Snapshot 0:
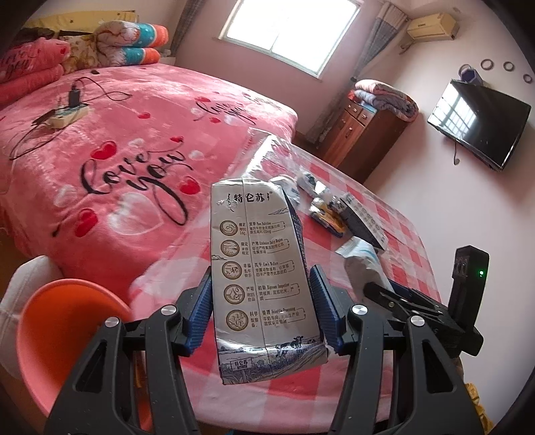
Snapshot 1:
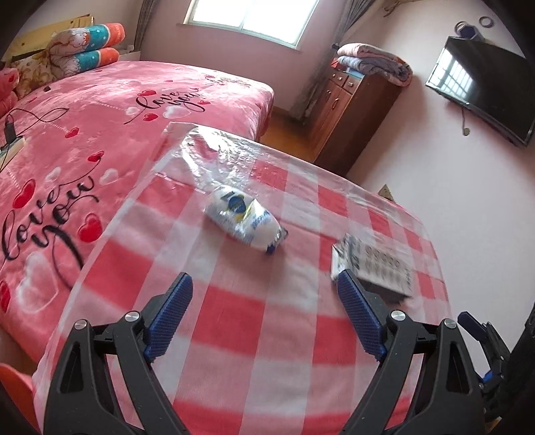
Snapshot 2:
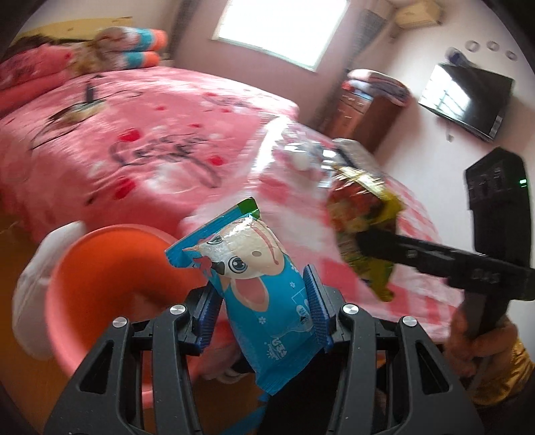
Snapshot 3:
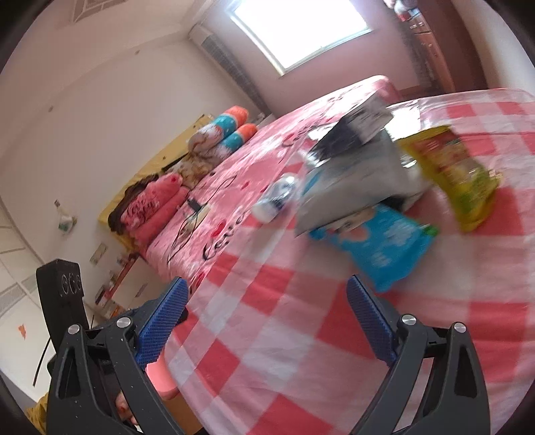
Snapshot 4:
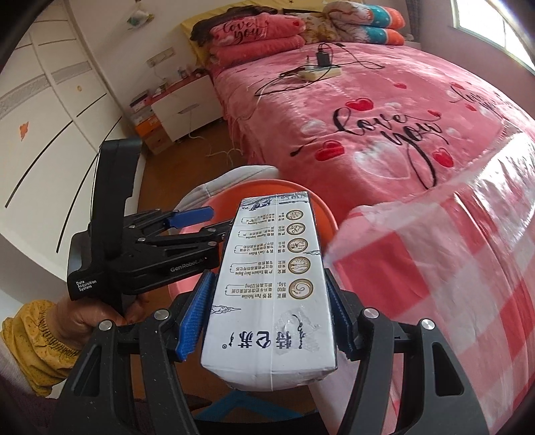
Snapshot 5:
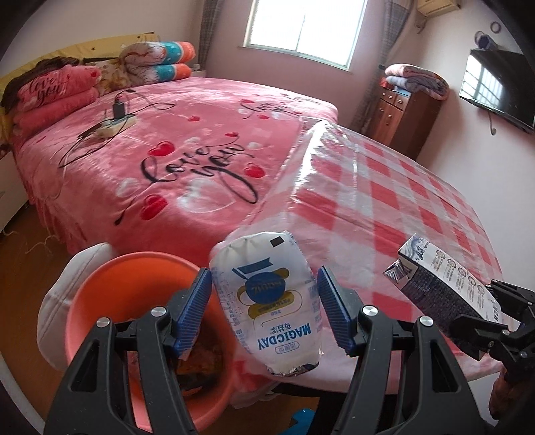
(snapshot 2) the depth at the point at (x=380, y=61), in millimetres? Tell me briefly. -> About 1727 millimeters from the camera.
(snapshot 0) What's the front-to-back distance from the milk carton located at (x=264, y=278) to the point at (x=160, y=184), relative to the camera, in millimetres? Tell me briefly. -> The gap is 278 millimeters.
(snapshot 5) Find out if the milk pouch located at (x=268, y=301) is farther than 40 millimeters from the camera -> Yes.
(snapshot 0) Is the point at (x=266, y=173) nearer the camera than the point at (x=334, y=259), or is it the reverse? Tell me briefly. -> The point at (x=334, y=259) is in front.
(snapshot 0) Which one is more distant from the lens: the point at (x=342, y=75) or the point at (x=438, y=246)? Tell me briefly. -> It's the point at (x=342, y=75).
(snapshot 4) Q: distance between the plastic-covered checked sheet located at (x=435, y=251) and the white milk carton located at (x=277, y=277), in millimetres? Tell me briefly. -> About 121 millimeters apart.
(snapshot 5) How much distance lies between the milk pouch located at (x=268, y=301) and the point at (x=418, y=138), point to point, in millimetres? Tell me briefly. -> Around 1877 millimeters, point to point.
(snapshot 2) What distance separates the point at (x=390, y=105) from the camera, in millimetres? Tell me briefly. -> Close to 1297 millimeters.
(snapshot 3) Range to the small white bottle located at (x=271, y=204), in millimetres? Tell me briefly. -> Somewhere near 302 millimeters.
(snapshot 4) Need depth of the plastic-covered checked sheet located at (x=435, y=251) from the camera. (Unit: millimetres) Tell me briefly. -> Somewhere near 115 millimeters.
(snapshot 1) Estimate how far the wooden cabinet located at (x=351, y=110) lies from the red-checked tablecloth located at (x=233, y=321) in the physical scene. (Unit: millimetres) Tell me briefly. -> About 1494 millimeters, straight-line.
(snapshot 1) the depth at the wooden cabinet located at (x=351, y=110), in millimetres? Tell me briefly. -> Somewhere near 1211 millimeters.
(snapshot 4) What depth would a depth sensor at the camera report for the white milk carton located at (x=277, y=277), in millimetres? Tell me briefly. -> Roughly 94 millimeters.
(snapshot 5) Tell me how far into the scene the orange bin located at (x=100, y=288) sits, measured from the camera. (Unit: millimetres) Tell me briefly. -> 189 millimeters.
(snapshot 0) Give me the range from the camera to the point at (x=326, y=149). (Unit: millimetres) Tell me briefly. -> I'd estimate 2104 millimeters.
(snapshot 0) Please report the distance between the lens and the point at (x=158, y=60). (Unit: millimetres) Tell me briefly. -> It's 1336 millimeters away.
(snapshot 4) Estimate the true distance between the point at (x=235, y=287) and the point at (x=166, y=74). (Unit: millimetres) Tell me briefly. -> That's roughly 2038 millimeters.
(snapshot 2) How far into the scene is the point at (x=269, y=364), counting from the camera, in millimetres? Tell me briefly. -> Estimated at 83 millimeters.
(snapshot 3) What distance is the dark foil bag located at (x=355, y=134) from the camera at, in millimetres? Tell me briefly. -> I'd estimate 158 millimeters.
